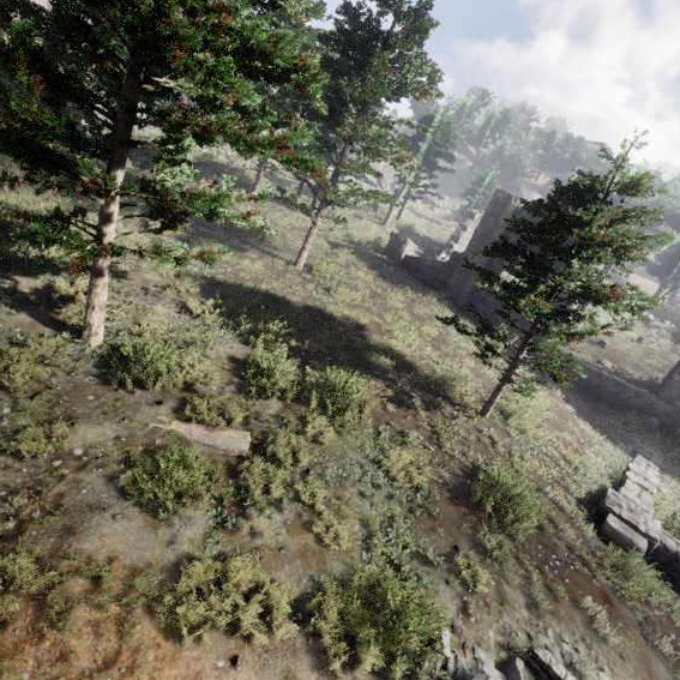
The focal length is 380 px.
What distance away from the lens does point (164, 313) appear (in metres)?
10.4

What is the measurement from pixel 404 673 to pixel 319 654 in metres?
1.30

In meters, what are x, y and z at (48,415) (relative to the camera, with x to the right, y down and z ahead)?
(-4.90, 1.26, 6.41)

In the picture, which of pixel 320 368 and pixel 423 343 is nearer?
pixel 320 368

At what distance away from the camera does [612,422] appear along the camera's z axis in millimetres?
16240

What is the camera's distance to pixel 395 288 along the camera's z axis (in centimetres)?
1921

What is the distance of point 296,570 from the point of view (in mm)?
5835

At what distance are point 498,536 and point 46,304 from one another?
1124 centimetres

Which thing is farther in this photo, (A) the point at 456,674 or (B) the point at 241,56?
(B) the point at 241,56

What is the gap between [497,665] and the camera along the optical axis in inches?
232

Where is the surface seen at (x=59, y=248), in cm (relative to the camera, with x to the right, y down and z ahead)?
(-816, -266, 1111)

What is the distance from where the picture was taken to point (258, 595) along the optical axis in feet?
17.0

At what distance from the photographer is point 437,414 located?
1122cm

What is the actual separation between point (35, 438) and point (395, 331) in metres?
11.0

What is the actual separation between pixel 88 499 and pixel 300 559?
322cm

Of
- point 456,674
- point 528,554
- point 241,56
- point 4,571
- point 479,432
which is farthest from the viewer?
point 479,432

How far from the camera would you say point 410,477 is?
853cm

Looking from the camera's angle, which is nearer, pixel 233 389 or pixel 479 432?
pixel 233 389

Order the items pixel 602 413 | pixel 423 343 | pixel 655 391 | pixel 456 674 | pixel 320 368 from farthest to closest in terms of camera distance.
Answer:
pixel 655 391, pixel 602 413, pixel 423 343, pixel 320 368, pixel 456 674

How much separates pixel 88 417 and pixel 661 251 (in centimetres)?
4691

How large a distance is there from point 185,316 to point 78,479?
574cm

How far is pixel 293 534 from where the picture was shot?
629 cm

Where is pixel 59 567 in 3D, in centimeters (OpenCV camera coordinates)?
(-327, 265, 444)
